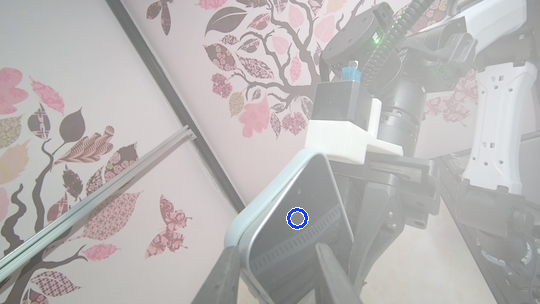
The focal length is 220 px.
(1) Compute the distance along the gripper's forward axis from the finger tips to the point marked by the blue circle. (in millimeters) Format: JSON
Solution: {"estimate_mm": 23}
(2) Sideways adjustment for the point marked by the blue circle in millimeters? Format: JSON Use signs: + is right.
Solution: {"right_mm": 13}
